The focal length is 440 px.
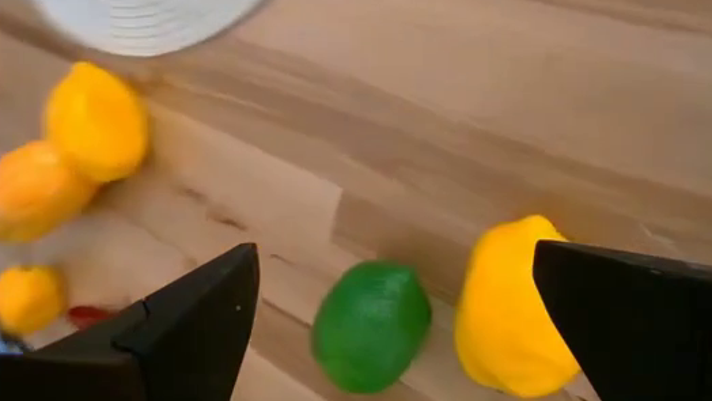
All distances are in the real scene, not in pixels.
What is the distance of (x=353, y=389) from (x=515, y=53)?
0.151m

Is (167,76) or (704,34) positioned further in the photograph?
(167,76)

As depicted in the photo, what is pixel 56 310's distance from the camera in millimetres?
381

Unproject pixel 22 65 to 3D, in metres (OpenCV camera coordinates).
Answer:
(-0.251, -0.101, 0.326)

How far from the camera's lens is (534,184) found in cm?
17.4

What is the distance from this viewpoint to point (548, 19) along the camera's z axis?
0.514 ft

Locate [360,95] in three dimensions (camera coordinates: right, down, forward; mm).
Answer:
(2, -48, 200)

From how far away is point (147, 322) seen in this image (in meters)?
0.067

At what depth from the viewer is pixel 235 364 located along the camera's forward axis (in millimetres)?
91

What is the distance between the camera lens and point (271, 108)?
0.227m

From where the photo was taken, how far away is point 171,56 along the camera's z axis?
25.1cm

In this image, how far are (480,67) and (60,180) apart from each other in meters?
0.261

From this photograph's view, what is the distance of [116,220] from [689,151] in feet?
1.103

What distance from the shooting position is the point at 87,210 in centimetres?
33.3

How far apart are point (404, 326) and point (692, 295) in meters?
0.125

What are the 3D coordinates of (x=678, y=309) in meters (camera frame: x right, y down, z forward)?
(0.049, 0.016, 0.066)

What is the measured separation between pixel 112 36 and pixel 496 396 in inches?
11.73

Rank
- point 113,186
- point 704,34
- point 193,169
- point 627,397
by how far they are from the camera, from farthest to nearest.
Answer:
point 113,186, point 193,169, point 704,34, point 627,397

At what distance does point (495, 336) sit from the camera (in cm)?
16.1

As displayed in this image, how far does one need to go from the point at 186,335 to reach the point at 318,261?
168 mm

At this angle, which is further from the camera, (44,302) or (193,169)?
(44,302)

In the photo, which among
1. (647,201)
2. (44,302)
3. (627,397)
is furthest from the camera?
(44,302)
